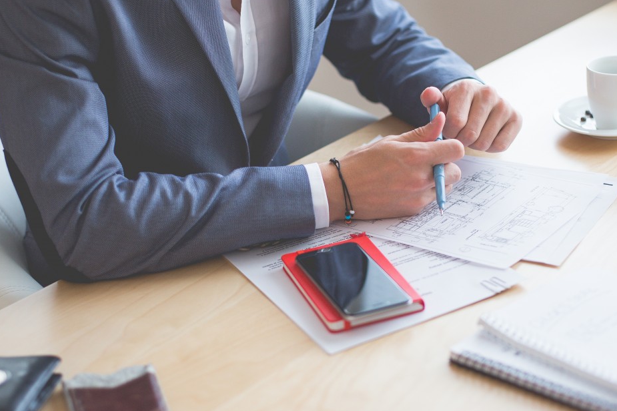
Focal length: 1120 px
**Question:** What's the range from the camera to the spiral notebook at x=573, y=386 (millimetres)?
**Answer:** I'd estimate 882 millimetres.

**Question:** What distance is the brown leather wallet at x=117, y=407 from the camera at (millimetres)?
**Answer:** It's 883 millimetres away.

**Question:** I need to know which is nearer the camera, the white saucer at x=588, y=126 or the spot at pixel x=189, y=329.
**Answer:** Should be the spot at pixel x=189, y=329.

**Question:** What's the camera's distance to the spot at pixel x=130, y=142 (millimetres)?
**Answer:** 1223 millimetres, roughly.

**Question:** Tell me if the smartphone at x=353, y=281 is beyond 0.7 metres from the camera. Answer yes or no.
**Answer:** yes

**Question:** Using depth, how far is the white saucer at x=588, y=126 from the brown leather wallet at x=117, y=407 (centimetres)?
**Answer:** 66.8 centimetres or so.

